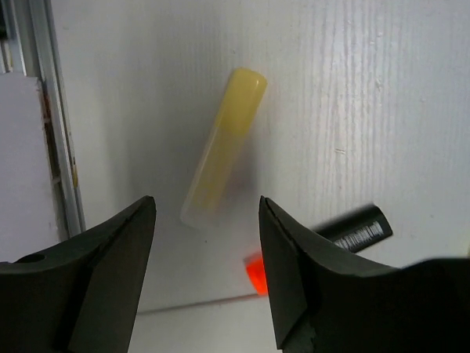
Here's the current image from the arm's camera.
- What side-to-side motion aligns the claw with the metal rail seen at x=50, y=133?
- Left by 13.2 centimetres
- By how much should the gripper move forward to bring its tips level with the highlighter seen at x=227, y=141?
- About 6.6 centimetres
- Estimate the straight-line distance from the gripper tips to the orange-capped black marker seen at x=254, y=273.
- About 10.4 centimetres
- so is the highlighter seen at x=227, y=141 left of the tool tip or what
True or false?
- False
